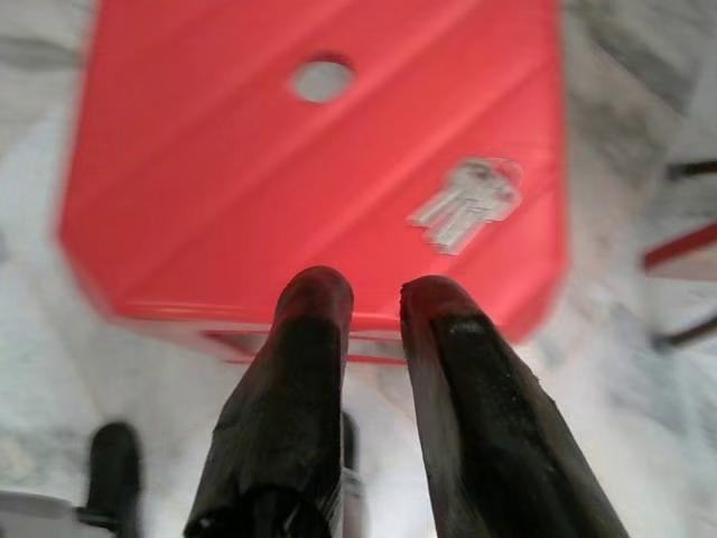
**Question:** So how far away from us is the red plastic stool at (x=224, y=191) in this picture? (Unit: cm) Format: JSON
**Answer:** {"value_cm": 22.7}

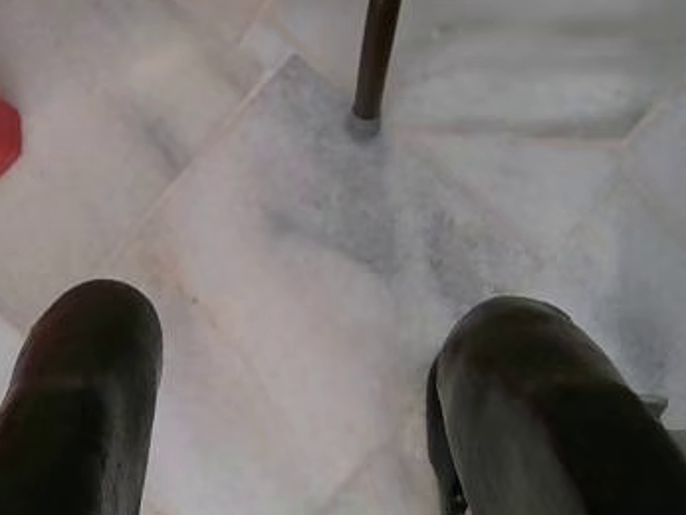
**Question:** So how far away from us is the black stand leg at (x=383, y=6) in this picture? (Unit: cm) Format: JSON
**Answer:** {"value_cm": 53.2}

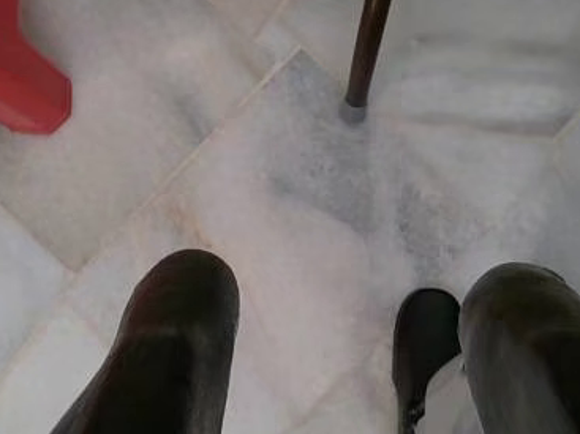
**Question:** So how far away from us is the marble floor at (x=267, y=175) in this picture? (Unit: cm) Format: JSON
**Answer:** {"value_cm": 65.2}

